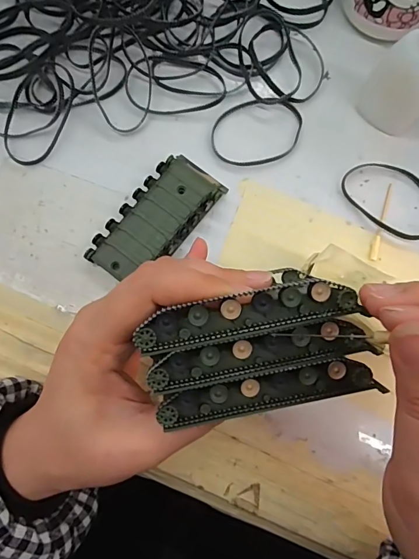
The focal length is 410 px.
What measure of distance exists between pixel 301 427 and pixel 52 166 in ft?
0.79

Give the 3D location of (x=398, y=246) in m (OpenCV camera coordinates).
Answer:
(0.128, -0.022, 0.274)

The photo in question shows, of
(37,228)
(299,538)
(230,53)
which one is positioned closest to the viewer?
(299,538)

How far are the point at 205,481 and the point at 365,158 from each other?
242 millimetres

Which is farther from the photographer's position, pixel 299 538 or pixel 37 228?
pixel 37 228

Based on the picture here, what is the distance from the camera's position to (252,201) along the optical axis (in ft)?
0.92

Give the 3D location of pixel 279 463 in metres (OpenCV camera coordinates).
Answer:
(0.042, 0.111, 0.245)

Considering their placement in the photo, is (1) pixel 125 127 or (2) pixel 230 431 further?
(1) pixel 125 127

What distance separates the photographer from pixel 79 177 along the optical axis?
0.923ft

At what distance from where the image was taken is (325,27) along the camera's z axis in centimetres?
31.3

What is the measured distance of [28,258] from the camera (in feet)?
0.88

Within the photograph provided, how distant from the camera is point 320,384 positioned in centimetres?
17.4

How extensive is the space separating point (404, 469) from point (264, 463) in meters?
0.13

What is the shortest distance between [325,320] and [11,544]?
17.4 centimetres

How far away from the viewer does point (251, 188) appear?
0.28m

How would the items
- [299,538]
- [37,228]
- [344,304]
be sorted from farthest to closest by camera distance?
1. [37,228]
2. [299,538]
3. [344,304]

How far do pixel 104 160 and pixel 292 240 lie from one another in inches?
5.60

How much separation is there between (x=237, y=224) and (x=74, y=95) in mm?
146

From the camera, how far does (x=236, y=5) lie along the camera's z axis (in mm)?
302

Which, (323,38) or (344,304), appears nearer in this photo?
(344,304)

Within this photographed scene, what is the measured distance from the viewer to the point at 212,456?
0.24 metres

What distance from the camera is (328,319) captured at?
6.58 inches

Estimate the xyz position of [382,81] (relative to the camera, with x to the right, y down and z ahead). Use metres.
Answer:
(0.115, -0.131, 0.269)
